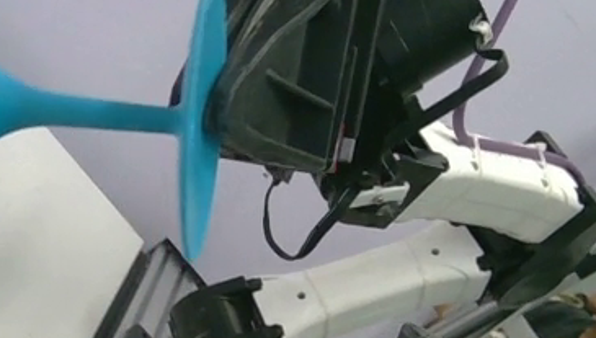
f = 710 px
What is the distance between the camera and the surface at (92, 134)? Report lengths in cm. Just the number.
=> 84.0
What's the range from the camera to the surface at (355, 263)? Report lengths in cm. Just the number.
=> 59.0
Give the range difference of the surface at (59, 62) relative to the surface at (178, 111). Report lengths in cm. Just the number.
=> 62.8
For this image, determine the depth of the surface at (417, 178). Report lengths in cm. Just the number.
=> 42.3
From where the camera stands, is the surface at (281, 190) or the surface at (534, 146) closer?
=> surface at (534, 146)
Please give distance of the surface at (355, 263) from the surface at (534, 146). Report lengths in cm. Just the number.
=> 16.2
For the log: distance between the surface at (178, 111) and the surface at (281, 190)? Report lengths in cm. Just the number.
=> 68.1
